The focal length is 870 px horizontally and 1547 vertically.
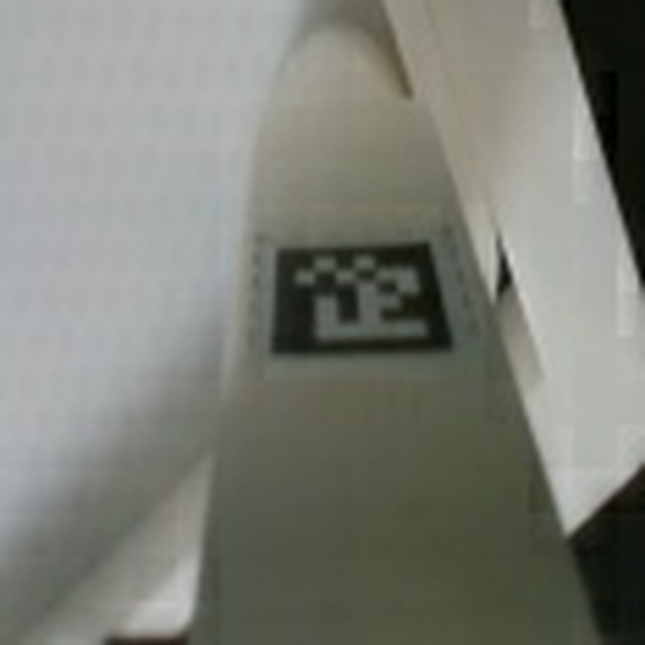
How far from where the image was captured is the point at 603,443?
0.176m

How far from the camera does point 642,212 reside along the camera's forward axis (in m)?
0.192

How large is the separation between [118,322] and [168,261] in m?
0.014

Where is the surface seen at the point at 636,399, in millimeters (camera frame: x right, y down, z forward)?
(62, 8, 174)

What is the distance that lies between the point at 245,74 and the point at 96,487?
67 mm

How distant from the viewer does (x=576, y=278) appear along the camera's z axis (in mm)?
168

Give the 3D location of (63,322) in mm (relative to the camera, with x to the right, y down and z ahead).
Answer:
(-59, 0, 197)

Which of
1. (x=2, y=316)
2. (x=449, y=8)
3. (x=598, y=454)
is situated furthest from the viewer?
(x=2, y=316)

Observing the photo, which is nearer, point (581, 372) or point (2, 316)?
point (581, 372)

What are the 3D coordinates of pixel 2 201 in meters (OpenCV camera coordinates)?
(-0.070, -0.015, 0.191)

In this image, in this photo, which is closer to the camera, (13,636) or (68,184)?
(68,184)

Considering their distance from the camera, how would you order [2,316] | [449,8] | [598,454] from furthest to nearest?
[2,316] > [598,454] > [449,8]

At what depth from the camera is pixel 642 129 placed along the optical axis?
18.8 cm

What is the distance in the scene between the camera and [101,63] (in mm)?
184

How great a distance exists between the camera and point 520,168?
16.3 centimetres

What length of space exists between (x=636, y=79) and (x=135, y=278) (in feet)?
0.368

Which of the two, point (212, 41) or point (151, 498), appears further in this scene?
point (151, 498)

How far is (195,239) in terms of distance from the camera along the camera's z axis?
0.634ft

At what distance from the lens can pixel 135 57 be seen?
0.604 feet

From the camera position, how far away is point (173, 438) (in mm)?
204

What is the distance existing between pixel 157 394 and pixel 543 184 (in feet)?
0.300
